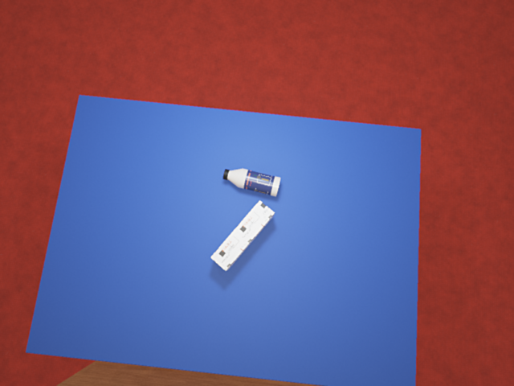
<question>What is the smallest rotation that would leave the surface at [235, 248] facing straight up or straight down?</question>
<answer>0°</answer>
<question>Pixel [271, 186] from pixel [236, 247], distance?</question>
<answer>187 millimeters</answer>
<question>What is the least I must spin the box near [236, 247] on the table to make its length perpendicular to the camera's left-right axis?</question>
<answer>39°</answer>
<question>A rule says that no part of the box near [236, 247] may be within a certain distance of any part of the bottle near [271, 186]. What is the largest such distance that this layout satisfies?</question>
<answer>29 millimeters</answer>
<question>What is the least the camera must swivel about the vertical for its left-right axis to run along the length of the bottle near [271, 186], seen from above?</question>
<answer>14°</answer>
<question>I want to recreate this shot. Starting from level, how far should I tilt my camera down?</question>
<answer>79°</answer>
